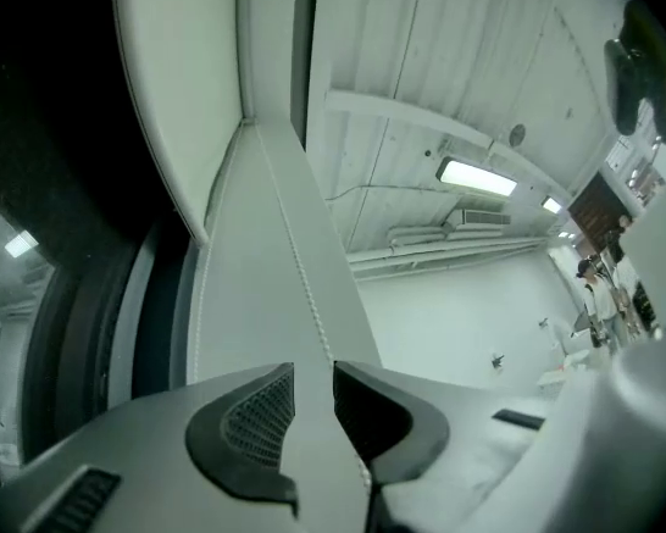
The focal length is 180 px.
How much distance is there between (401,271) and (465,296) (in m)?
1.03

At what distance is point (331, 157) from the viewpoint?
124.9 cm

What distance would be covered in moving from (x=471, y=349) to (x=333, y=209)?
2239 millimetres

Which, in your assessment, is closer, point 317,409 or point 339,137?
point 317,409

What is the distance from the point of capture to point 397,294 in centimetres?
209.5

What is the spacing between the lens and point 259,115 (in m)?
0.65

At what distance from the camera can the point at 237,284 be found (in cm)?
24.4

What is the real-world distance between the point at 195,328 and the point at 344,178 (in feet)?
4.86

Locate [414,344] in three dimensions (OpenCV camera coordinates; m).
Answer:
(0.869, 0.819, 1.788)

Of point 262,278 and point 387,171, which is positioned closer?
point 262,278

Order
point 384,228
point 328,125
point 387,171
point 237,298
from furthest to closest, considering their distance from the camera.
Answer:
1. point 384,228
2. point 387,171
3. point 328,125
4. point 237,298

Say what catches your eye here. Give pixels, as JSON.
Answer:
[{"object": "bead chain", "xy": [301, 273]}]

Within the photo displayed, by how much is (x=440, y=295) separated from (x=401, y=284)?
561mm

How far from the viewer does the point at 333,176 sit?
1378mm

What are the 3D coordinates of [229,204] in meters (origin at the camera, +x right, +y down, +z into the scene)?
(-0.207, -0.129, 0.333)

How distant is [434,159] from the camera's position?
142.2 centimetres

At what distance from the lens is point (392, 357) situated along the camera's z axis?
168.9 cm

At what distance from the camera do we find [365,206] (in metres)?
1.72
